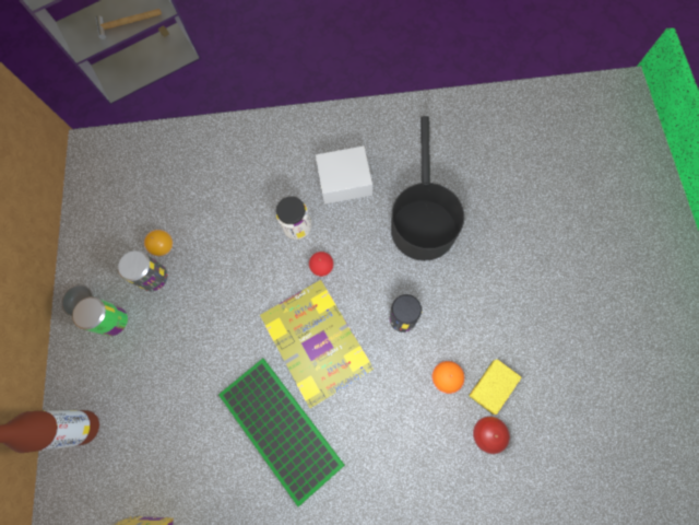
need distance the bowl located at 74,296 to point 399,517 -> About 36.5 in.
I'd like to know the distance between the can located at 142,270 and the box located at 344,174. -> About 20.7 in.
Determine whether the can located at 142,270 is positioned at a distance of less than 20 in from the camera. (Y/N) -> N.
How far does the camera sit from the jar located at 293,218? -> About 42.3 in.
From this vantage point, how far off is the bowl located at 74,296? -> About 45.3 in.
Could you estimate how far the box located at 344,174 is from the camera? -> About 45.5 in.
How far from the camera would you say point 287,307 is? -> About 43.9 in.
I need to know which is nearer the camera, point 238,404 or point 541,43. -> Point 238,404.
